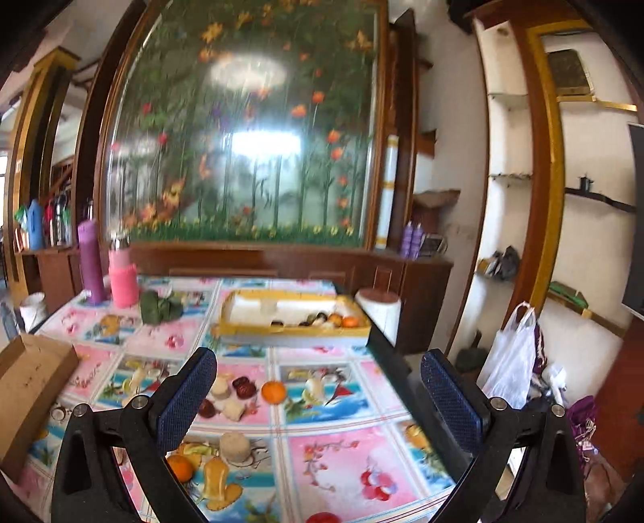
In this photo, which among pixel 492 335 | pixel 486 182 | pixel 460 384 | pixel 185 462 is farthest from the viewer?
pixel 492 335

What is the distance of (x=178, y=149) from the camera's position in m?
1.16

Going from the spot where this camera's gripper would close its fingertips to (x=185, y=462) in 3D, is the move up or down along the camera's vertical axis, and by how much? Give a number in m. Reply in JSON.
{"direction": "down", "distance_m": 0.157}

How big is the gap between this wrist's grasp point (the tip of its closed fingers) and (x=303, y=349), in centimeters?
34.4

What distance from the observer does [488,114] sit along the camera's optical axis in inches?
33.82

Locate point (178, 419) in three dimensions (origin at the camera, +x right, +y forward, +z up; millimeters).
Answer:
(-50, 67, -50)

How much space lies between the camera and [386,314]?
127.4 centimetres

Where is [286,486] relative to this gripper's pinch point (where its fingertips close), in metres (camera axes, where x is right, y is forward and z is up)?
(-0.035, 0.063, -0.186)

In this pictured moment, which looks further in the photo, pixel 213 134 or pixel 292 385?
pixel 213 134

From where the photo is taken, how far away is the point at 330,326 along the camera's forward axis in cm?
49.6

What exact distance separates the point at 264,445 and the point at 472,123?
1965 mm

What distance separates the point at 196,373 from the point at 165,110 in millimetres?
1684

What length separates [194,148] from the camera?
118.7cm

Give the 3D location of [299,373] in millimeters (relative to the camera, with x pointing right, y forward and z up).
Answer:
(-32, 388, -159)

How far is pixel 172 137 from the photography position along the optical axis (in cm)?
111.9

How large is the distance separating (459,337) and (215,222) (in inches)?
63.26

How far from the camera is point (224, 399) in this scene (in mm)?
306

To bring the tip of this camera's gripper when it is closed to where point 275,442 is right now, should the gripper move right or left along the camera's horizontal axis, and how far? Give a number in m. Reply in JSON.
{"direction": "left", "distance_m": 0.054}

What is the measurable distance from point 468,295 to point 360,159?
1.06 m

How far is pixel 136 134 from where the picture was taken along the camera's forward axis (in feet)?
3.40

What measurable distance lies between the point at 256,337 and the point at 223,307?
4.44 inches

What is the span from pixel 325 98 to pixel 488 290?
4.977ft

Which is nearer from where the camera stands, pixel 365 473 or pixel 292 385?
pixel 365 473

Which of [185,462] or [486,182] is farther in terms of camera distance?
[486,182]

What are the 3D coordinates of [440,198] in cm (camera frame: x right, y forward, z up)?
(83.7, 148.0, 54.1)

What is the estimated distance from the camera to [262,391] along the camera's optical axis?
1.030ft

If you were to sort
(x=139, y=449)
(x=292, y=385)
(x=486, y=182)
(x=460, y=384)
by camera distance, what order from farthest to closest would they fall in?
(x=486, y=182)
(x=292, y=385)
(x=460, y=384)
(x=139, y=449)
